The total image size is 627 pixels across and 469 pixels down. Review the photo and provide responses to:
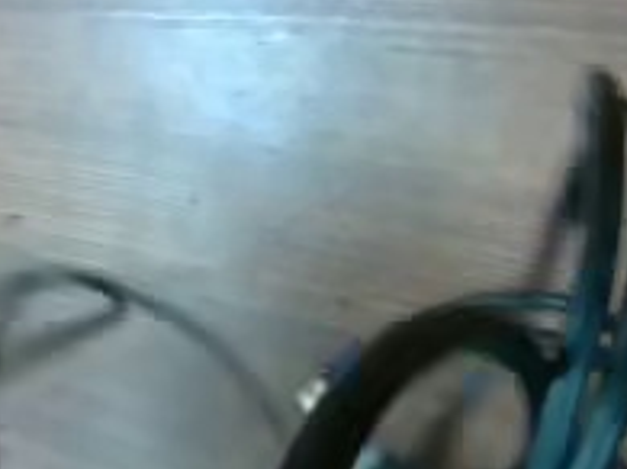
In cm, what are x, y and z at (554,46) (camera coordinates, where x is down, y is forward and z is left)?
(-6.0, 34.6, -7.7)

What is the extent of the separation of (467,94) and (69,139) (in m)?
0.176

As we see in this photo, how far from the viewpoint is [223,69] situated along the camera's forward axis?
0.406 metres

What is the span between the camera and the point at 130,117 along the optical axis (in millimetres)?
426

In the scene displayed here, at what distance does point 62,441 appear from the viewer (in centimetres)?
43.1

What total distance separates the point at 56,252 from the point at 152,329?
6.0 cm

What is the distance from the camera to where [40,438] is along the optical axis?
0.437m

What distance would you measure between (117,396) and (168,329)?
0.124 ft

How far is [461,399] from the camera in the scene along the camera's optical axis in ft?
1.154

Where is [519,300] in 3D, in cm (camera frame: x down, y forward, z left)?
(2.1, 33.8, -6.5)

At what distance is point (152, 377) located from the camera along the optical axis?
1.351 feet

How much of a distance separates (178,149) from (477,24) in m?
0.127

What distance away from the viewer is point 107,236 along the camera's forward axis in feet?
1.402

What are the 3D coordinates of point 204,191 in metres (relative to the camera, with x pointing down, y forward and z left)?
(-0.016, 0.406, 0.043)

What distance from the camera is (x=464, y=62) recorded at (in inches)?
14.16

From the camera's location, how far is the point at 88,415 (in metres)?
0.426

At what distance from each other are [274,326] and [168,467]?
0.074 m
